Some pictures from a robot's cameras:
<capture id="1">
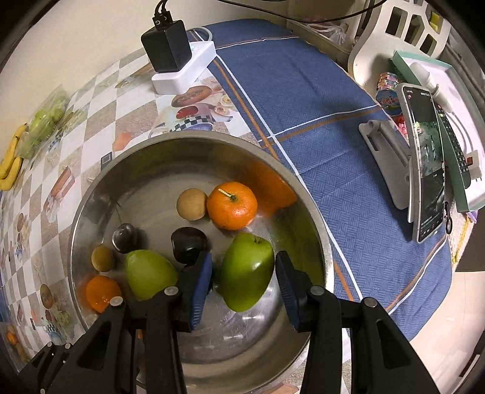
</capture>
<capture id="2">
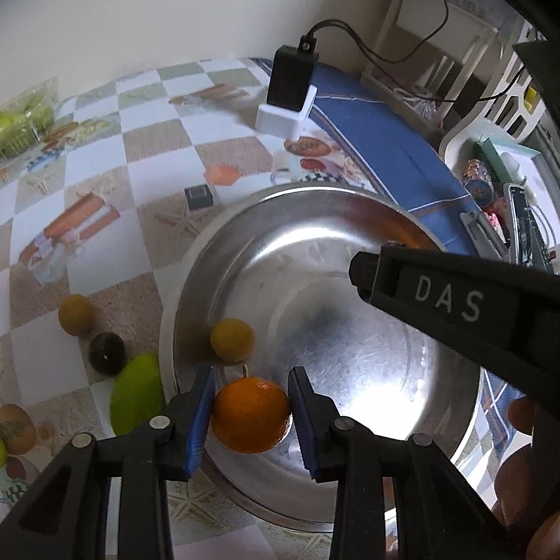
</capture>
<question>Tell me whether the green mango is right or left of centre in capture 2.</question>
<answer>left</answer>
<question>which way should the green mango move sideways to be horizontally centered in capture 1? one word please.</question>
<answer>right</answer>
